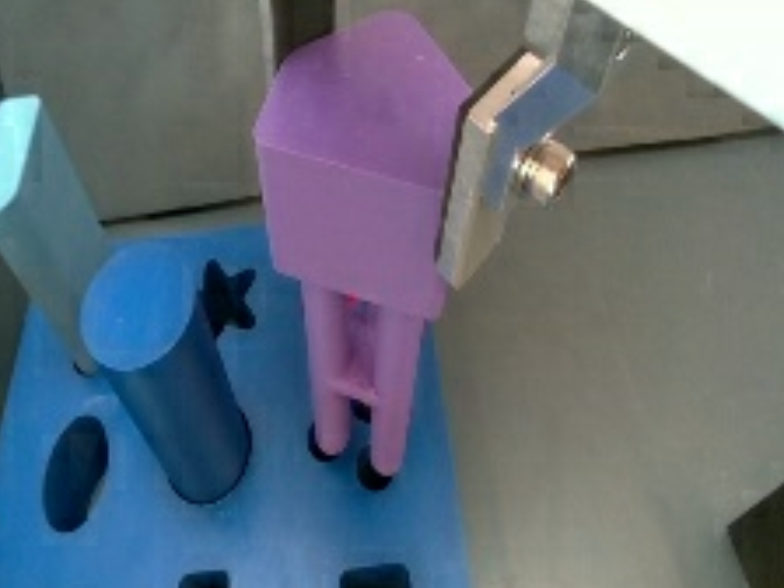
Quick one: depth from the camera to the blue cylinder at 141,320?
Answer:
The depth is 18.9 centimetres.
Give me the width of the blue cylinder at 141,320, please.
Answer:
Close to 3.9 centimetres.
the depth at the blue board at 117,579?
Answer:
I'd say 24.8 centimetres.
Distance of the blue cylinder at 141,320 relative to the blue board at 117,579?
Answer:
About 11.5 centimetres, straight-line.
